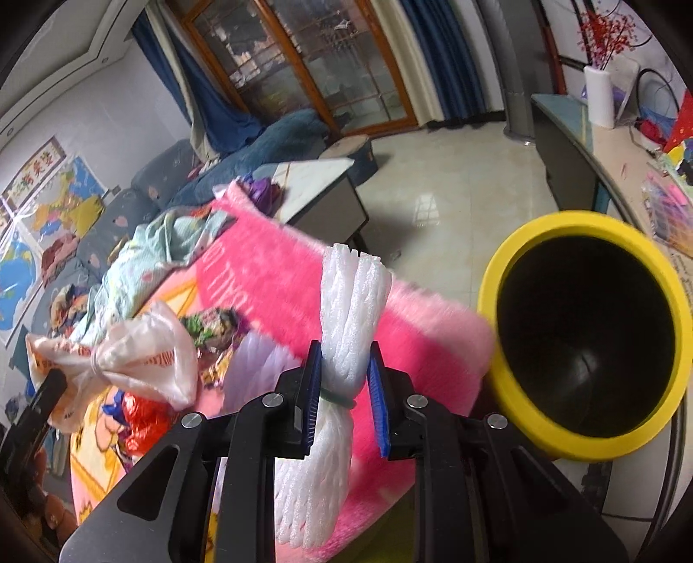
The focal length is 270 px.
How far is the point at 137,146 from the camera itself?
81.72 inches

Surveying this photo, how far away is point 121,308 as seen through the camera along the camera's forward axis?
44.3cm

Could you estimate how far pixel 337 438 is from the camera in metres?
0.102

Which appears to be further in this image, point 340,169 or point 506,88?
point 506,88

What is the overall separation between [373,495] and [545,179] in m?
1.444

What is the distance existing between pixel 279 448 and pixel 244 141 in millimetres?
2419

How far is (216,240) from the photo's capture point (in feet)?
1.563

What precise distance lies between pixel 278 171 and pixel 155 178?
2.106 metres

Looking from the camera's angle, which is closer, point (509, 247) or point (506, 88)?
point (509, 247)

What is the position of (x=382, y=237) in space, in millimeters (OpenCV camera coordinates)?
(170, -207, 1157)

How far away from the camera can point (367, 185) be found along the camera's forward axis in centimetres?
152.3

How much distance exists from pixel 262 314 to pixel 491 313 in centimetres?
22.9

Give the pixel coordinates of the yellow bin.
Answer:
[584,346]

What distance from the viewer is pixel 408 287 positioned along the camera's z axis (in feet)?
0.717

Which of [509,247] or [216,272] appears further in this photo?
[216,272]

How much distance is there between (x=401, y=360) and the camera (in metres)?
0.174

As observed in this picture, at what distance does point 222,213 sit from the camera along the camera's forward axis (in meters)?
0.500

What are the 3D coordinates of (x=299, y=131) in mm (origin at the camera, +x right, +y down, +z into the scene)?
(-344, -1196, 1803)
